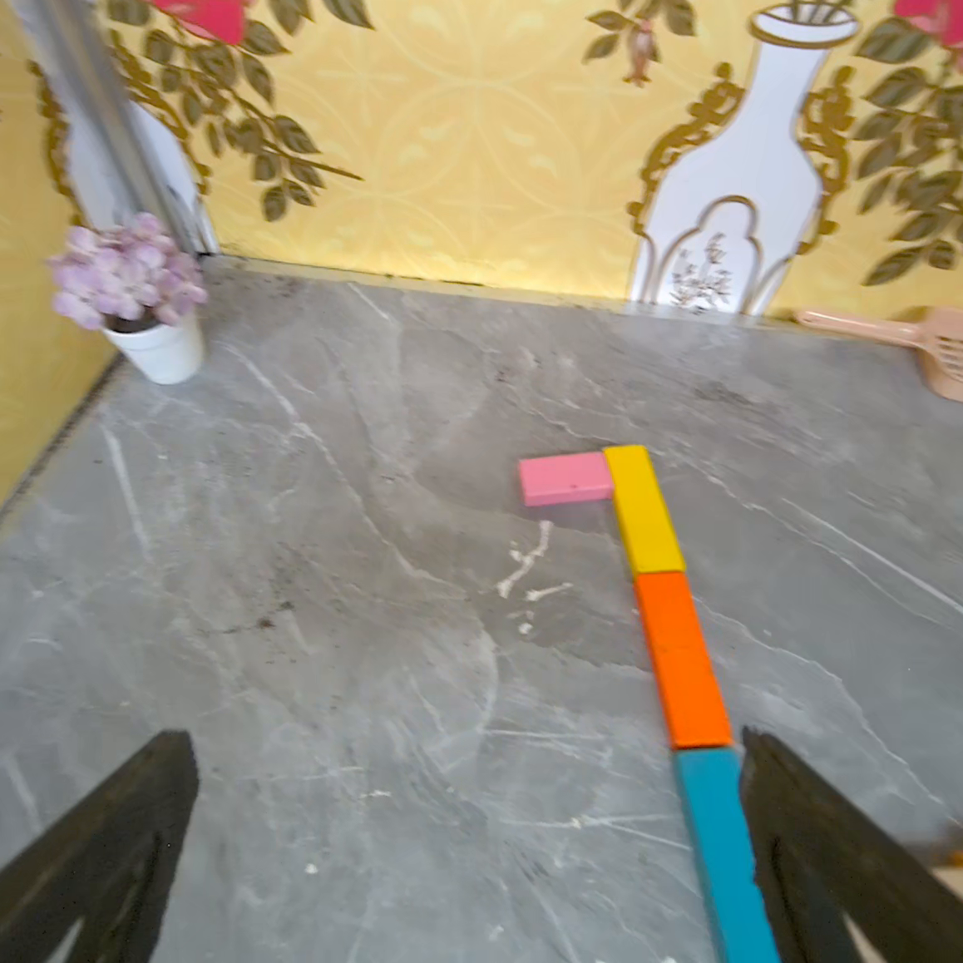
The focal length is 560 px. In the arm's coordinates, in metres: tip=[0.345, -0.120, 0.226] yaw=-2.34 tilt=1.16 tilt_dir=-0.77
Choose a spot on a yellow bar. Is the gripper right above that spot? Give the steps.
Yellow bar: pixel (640, 507)
Where the gripper would land: (461, 876)
Error right in the image ≈ 0.122 m
Error up in the image ≈ 0.183 m
Image right, in the arm's axes = (cos(yaw), sin(yaw)) = (cos(-2.34), sin(-2.34)) = (-0.696, -0.718)
Image up, in the arm's axes = (-sin(yaw), cos(yaw)) = (0.718, -0.696)
Move = error right × image right + error up × image up = 0.122 × (-0.696, -0.718) + 0.183 × (0.718, -0.696) = (0.046, -0.215) m
New position = tip + move = (0.345, -0.120) + (0.046, -0.215) = (0.391, -0.335) m
Distance to move = √(0.046² + (-0.215)²) = 0.220 m
Lined up (within 0.02 m)? 0.220 ≥ 0.02, so no
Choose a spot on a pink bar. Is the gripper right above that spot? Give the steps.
Pink bar: pixel (557, 479)
Where the gripper would land: (461, 876)
Error right in the image ≈ 0.070 m
Error up in the image ≈ 0.205 m
Image right, in the arm's axes = (cos(yaw), sin(yaw)) = (cos(-2.34), sin(-2.34)) = (-0.696, -0.718)
Image up, in the arm's axes = (-sin(yaw), cos(yaw)) = (0.718, -0.696)
Move = error right × image right + error up × image up = 0.070 × (-0.696, -0.718) + 0.205 × (0.718, -0.696) = (0.098, -0.193) m
New position = tip + move = (0.345, -0.120) + (0.098, -0.193) = (0.443, -0.313) m
Distance to move = √(0.098² + (-0.193)²) = 0.216 m
Lined up (within 0.02 m)? 0.216 ≥ 0.02, so no
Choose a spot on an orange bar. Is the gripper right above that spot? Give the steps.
Orange bar: pixel (690, 694)
Where the gripper would land: (461, 876)
Error right in the image ≈ 0.125 m
Error up in the image ≈ 0.072 m
Image right, in the arm's axes = (cos(yaw), sin(yaw)) = (cos(-2.34), sin(-2.34)) = (-0.696, -0.718)
Image up, in the arm's axes = (-sin(yaw), cos(yaw)) = (0.718, -0.696)
Move = error right × image right + error up × image up = 0.125 × (-0.696, -0.718) + 0.072 × (0.718, -0.696) = (-0.035, -0.140) m
New position = tip + move = (0.345, -0.120) + (-0.035, -0.140) = (0.310, -0.260) m
Distance to move = √((-0.035)² + (-0.140)²) = 0.144 m
Lined up (within 0.02 m)? 0.144 ≥ 0.02, so no
